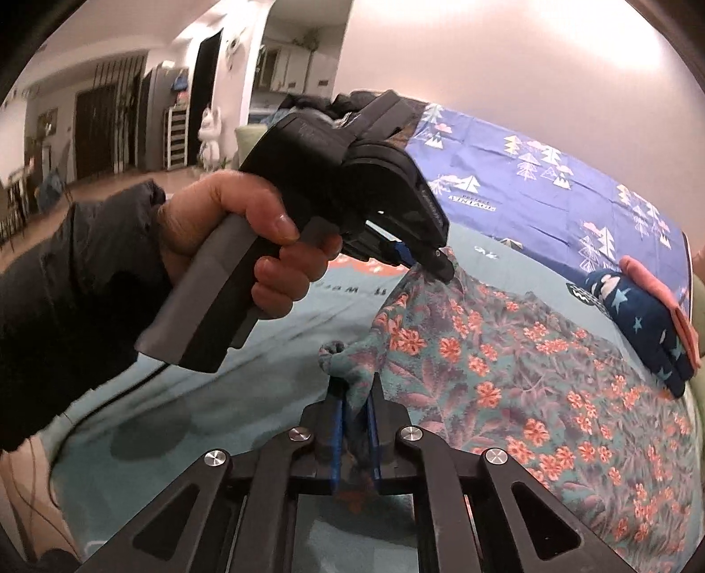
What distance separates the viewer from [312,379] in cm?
17.7

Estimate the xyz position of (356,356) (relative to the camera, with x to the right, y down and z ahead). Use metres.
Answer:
(0.002, 0.028, 0.110)

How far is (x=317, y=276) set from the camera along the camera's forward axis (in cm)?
13.5

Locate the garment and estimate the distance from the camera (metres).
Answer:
(509, 362), 0.185 metres

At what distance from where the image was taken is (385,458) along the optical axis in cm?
6.7

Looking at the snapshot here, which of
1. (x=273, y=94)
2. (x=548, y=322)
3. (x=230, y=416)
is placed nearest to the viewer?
(x=230, y=416)

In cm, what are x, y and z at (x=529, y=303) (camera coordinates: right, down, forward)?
(20.5, 1.6, 27.4)

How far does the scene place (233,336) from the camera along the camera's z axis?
0.110m

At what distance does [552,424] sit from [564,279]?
0.421 meters

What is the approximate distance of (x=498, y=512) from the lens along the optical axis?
0.041 metres

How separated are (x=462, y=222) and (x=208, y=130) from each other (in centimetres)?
281.0

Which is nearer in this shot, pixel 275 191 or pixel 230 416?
pixel 275 191

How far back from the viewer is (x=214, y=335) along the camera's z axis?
0.103 meters

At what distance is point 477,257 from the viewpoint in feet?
1.324

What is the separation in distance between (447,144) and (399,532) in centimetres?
133.7

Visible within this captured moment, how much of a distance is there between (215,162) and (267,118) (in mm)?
1897

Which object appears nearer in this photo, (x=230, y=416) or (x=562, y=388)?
(x=230, y=416)

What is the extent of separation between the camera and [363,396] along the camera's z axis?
0.322 feet
